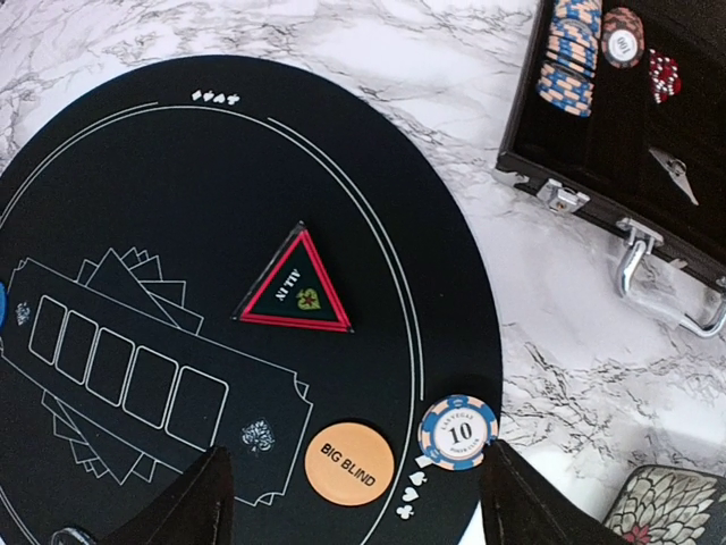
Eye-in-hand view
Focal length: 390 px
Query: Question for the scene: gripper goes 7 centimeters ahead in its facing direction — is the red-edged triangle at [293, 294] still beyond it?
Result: Yes.
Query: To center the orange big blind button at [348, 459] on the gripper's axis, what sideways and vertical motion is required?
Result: Move 0.3 centimeters left and 9.2 centimeters down.
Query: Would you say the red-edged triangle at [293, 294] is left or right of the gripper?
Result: The answer is left.
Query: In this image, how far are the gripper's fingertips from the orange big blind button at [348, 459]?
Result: The gap is 11.6 centimeters.
